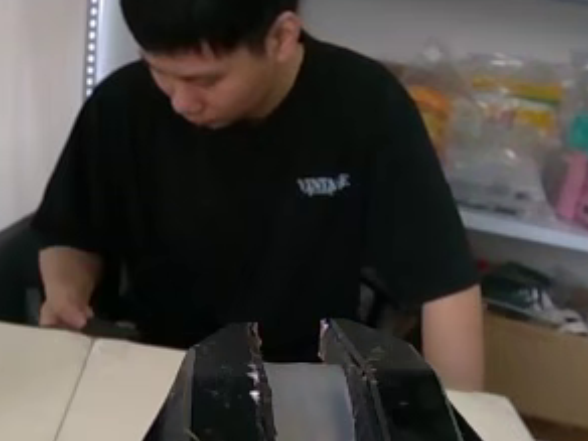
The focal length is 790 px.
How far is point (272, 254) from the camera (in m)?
1.013
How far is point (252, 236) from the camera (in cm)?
100.4
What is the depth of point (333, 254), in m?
1.024
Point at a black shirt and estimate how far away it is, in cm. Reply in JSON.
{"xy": [248, 220], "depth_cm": 99.5}
